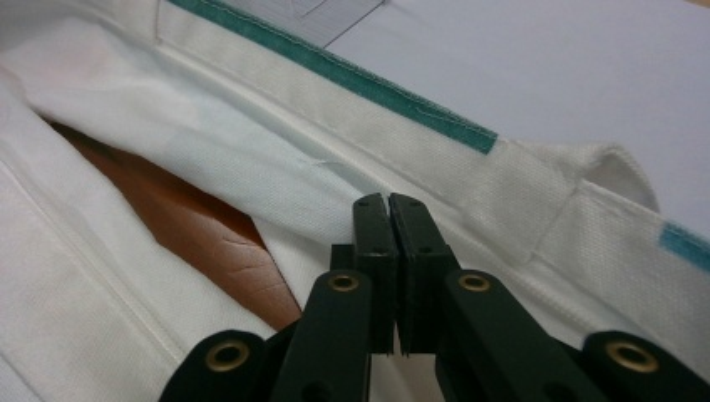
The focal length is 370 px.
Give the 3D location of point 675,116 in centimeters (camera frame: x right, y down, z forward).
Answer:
(21.0, -5.5, 23.6)

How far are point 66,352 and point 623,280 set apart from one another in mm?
211

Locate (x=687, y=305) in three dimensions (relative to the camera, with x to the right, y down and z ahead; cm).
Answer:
(12.1, 3.8, 13.1)

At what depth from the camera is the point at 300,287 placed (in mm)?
150

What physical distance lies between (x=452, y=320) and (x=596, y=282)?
0.11 meters

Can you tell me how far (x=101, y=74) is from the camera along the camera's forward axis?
20.0cm

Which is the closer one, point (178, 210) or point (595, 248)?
point (595, 248)

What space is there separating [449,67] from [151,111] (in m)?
0.20

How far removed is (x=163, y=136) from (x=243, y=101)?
1.74 inches

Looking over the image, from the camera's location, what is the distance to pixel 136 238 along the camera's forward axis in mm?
171

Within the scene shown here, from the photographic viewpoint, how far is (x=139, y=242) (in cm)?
17.1

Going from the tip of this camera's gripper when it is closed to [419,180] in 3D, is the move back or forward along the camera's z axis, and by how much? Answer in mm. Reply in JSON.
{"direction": "forward", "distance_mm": 53}

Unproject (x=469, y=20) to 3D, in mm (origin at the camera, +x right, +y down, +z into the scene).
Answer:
(94, -146, 294)

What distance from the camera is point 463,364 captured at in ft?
0.21

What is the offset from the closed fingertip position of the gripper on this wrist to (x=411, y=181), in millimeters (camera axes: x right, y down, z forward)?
(17, -15, 54)

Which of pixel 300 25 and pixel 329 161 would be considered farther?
pixel 300 25

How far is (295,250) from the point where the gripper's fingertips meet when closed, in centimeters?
6.1

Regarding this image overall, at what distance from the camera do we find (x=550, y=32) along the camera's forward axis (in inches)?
11.21

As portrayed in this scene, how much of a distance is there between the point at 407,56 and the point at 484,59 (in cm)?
5.7

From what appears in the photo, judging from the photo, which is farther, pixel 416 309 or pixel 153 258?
pixel 153 258

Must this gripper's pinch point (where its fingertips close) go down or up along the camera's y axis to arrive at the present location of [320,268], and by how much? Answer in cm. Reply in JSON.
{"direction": "down", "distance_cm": 2.1}

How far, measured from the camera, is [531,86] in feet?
0.83

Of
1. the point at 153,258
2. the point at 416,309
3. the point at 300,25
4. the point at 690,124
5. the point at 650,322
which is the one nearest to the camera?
the point at 416,309

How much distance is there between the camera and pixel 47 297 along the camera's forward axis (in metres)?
0.15

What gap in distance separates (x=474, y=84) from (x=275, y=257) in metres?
0.18

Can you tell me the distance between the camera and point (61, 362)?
12.9 cm

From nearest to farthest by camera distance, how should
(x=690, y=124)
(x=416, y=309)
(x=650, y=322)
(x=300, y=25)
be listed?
(x=416, y=309), (x=650, y=322), (x=690, y=124), (x=300, y=25)
